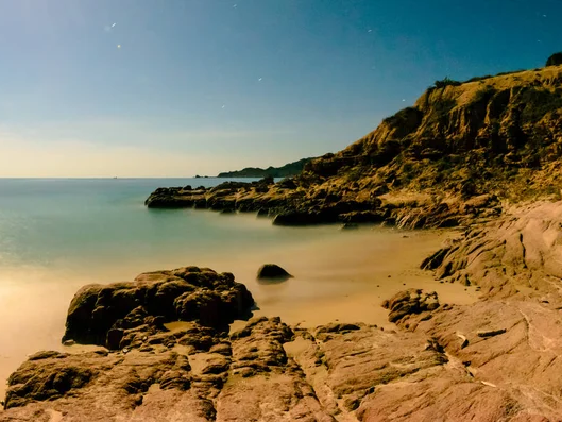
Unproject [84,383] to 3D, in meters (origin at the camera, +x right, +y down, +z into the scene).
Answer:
(-4.13, 3.62, 7.93)

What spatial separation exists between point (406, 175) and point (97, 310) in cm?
4032

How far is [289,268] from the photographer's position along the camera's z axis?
22.0 m

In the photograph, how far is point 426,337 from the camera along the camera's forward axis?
931 centimetres

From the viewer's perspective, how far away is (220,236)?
3565cm

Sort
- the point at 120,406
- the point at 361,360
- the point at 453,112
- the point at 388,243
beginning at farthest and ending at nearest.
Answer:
the point at 453,112, the point at 388,243, the point at 361,360, the point at 120,406

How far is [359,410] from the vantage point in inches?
270

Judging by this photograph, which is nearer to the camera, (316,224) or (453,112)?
(316,224)

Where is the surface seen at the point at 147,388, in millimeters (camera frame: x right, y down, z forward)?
(-2764, 3662, 7818)

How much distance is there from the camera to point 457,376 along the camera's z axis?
715cm

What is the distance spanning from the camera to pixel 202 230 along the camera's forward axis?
40249mm

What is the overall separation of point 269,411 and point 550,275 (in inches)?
431

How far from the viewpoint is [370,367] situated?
26.4 feet

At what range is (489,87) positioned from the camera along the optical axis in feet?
168

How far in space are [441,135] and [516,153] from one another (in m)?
10.3

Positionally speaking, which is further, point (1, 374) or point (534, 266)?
point (534, 266)

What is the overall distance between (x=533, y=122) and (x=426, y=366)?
146 ft

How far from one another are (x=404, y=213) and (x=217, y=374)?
100 feet

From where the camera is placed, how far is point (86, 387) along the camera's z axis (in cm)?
780

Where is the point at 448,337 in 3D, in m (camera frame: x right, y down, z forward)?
(3.98, 3.00, 9.17)

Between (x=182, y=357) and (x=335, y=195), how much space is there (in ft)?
132

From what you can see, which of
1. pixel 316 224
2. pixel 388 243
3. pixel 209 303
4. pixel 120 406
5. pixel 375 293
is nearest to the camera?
pixel 120 406

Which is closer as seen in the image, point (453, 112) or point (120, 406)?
point (120, 406)
